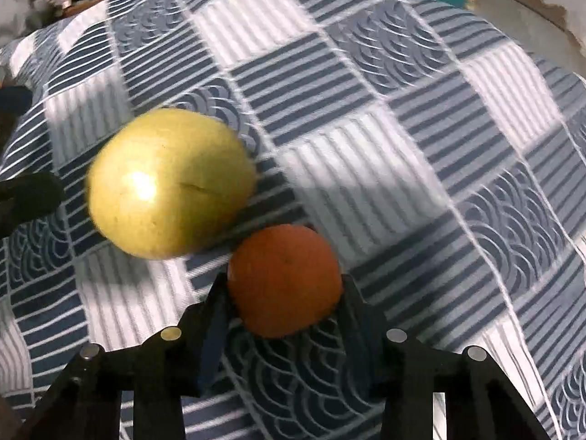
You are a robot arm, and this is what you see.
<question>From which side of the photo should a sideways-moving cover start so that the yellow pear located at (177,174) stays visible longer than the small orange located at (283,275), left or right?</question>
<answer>right</answer>
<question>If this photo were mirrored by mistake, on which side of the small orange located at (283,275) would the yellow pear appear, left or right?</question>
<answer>right</answer>
